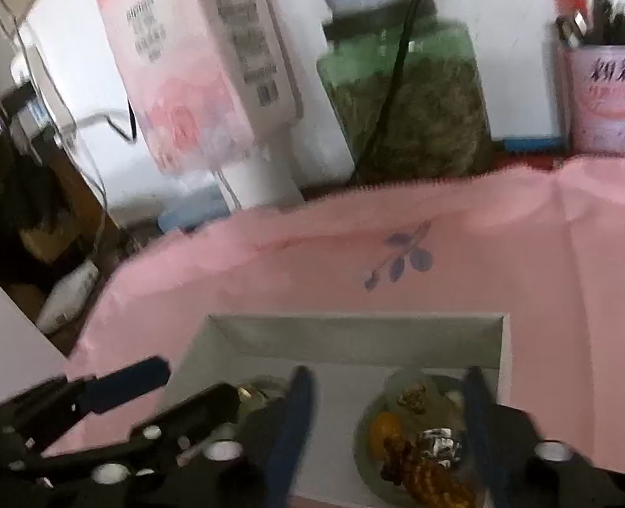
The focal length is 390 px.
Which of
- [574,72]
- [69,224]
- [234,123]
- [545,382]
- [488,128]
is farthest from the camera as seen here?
[69,224]

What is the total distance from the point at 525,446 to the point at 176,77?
1.101ft

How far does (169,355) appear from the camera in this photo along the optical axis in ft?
1.020

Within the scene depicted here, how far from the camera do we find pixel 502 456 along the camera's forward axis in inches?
2.65

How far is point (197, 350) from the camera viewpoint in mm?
238

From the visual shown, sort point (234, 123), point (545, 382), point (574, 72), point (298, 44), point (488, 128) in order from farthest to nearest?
point (298, 44) → point (234, 123) → point (488, 128) → point (574, 72) → point (545, 382)

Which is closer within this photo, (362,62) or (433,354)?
(433,354)

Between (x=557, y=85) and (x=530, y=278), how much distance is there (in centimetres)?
18.5

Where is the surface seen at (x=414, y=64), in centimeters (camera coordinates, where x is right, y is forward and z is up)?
(6.2, 23.0, 12.6)

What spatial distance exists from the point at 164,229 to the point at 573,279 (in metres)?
0.473

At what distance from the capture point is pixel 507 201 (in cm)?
25.9

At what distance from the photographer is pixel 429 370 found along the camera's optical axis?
19.8cm

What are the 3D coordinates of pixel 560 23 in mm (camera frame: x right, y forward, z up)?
(170, 207, 176)

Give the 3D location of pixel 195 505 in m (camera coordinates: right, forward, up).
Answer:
(-0.024, 0.060, -0.045)

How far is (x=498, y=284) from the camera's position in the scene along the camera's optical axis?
0.224 metres

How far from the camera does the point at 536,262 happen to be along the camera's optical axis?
0.222m

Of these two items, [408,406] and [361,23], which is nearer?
[408,406]

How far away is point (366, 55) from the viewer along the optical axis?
0.244 metres

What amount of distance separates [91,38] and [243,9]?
291mm

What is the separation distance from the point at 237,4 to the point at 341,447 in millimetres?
329

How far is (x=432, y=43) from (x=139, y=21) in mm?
241

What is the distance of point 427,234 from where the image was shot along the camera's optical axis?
11.19 inches

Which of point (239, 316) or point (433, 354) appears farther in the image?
point (239, 316)
